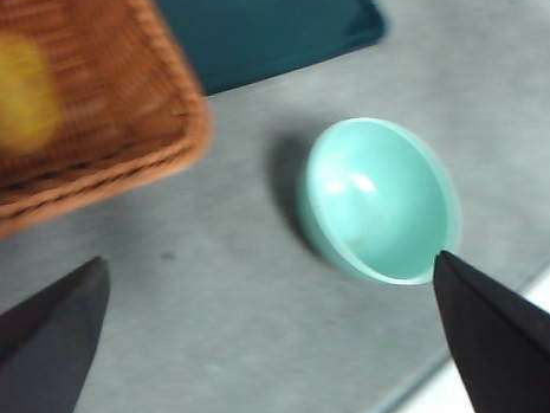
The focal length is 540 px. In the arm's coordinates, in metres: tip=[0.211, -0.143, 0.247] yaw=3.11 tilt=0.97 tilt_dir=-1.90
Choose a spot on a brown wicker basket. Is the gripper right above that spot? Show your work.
Brown wicker basket: pixel (135, 127)
Where the gripper would land: (117, 387)
Error right in the picture ≈ -0.016 m (measured parallel to the ground, though from here the point appears right of the landing spot)
Error up in the picture ≈ 0.151 m
Picture right, in the arm's axes = (cos(yaw), sin(yaw)) = (cos(3.11), sin(3.11)) = (-1.000, 0.032)
Picture up, in the arm's axes = (-sin(yaw), cos(yaw)) = (-0.032, -1.000)
Move = error right × picture right + error up × picture up = -0.016 × (-1.000, 0.032) + 0.151 × (-0.032, -1.000) = (0.011, -0.152) m
Target = tip + move = (0.211, -0.143) + (0.011, -0.152) = (0.222, -0.295) m
Distance to move = √(0.011² + (-0.152)²) = 0.152 m
Lined up (within 0.02 m)? 0.152 ≥ 0.02, so no
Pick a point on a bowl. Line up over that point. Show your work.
Bowl: pixel (376, 201)
Where the gripper would land: (117, 387)
Error right in the picture ≈ 0.185 m
Error up in the picture ≈ 0.145 m
Picture right, in the arm's axes = (cos(yaw), sin(yaw)) = (cos(3.11), sin(3.11)) = (-1.000, 0.032)
Picture up, in the arm's axes = (-sin(yaw), cos(yaw)) = (-0.032, -1.000)
Move = error right × picture right + error up × picture up = 0.185 × (-1.000, 0.032) + 0.145 × (-0.032, -1.000) = (-0.190, -0.139) m
Target = tip + move = (0.211, -0.143) + (-0.190, -0.139) = (0.021, -0.282) m
Distance to move = √((-0.190)² + (-0.139)²) = 0.235 m
Lined up before moving (within 0.02 m)? 0.235 ≥ 0.02, so no
